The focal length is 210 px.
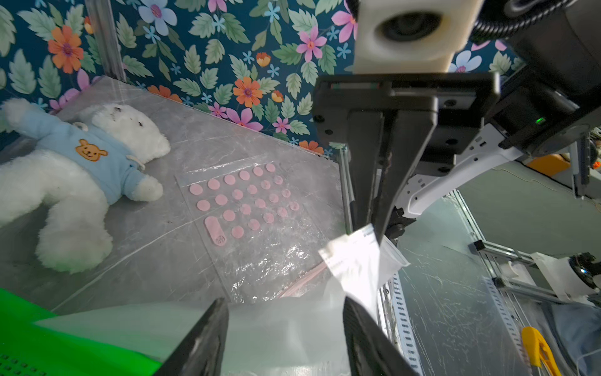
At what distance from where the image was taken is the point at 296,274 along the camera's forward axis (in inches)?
17.32

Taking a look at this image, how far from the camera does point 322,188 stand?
61.6 cm

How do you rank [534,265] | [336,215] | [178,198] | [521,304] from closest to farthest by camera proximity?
1. [178,198]
2. [336,215]
3. [521,304]
4. [534,265]

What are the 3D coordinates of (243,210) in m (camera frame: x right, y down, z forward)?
(-0.107, 0.046, 0.480)

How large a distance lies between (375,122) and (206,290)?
1.215ft

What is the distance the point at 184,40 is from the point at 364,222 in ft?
2.137

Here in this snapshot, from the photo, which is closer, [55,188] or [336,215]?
[55,188]

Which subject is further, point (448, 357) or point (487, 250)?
point (487, 250)

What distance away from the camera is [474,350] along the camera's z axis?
48.5 cm

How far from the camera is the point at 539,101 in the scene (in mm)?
278

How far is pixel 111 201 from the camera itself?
35.8 cm

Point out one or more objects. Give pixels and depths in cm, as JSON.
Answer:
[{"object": "blue shirt", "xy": [110, 164], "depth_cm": 34.9}]

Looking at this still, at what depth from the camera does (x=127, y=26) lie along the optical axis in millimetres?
528

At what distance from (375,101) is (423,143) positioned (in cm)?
3.4

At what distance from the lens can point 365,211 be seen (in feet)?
0.380

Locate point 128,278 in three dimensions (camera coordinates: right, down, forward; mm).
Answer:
(-258, 134, 335)

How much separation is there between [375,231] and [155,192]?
1.321 feet

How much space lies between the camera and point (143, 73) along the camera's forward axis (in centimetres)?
60.8
